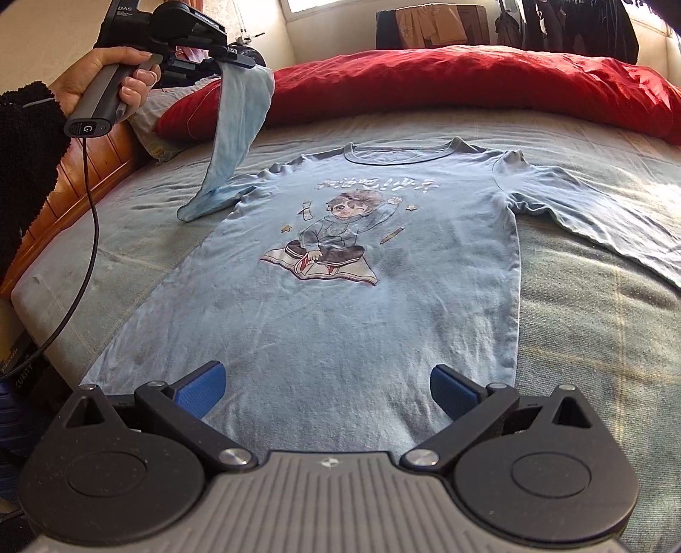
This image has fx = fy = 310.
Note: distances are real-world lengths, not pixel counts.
Measured point to point, point column 584, row 187 and point column 207, row 154 are 93 cm apart.
In this image, the depth of point column 241, row 95 is roughly 33 cm.
Point column 407, row 523 appears at a camera distance of 4 cm.
The range from the camera to point column 84, row 326 is 35 cm.
The image puts point column 143, row 146 at a depth of 106 cm.
The real-world distance between point column 407, row 523 and point column 385, row 229 is approximately 29 cm.
